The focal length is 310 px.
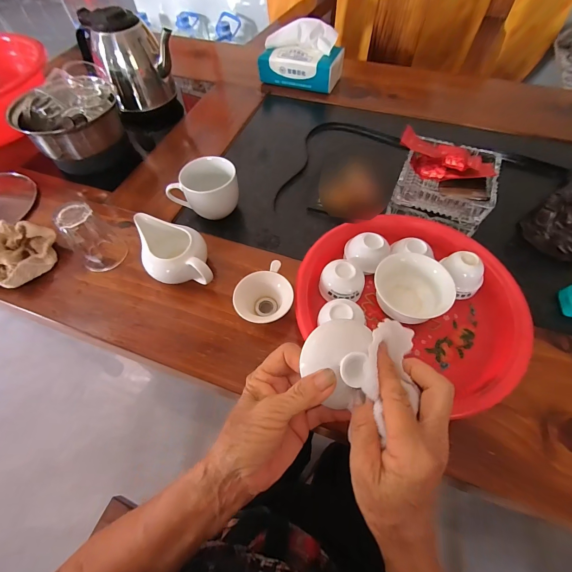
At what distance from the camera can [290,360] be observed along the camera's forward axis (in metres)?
0.26

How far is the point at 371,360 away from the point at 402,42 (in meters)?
1.36

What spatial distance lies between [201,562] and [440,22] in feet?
5.50

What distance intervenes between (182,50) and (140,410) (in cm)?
102.5

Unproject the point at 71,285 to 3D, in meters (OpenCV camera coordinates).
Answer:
(-0.288, 0.000, 0.413)

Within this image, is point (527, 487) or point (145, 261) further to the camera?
point (145, 261)

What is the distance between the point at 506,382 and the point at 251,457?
0.26 meters

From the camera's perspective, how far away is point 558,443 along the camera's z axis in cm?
29.7

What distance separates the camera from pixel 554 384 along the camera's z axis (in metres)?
0.33

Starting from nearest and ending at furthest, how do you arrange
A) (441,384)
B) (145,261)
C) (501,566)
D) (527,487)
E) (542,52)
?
1. (441,384)
2. (527,487)
3. (145,261)
4. (501,566)
5. (542,52)

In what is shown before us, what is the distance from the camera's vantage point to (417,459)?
197mm

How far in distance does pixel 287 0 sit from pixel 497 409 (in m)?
1.72

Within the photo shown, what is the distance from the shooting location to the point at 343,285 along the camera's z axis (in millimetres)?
375

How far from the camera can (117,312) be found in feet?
1.27

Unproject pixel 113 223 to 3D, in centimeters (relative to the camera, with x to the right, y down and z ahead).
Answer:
(-26.5, -9.6, 47.4)

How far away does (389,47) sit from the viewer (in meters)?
1.16

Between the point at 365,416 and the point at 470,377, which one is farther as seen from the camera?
the point at 470,377

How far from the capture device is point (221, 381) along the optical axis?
343mm

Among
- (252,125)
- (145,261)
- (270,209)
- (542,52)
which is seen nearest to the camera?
(145,261)

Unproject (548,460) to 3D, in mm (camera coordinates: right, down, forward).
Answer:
(246, 165, 290)

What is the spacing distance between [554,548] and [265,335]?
3.492 feet

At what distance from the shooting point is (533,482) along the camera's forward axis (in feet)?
0.93

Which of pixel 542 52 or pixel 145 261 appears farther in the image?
pixel 542 52
